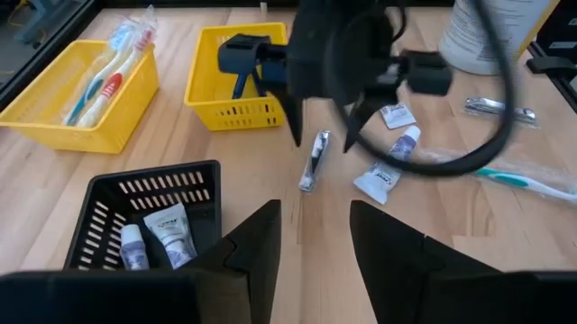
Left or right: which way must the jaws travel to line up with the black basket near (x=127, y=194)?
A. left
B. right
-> A
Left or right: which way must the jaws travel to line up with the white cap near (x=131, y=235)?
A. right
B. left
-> B
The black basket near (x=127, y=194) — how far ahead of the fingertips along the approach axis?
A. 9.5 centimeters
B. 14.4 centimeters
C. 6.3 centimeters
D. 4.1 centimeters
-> B
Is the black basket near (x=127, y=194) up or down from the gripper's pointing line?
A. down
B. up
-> A
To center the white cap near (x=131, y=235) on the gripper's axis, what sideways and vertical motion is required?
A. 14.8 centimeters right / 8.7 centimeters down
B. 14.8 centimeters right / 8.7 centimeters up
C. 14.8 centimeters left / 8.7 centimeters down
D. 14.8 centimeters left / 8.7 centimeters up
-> C
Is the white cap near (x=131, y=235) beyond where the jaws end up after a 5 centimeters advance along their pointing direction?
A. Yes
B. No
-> A
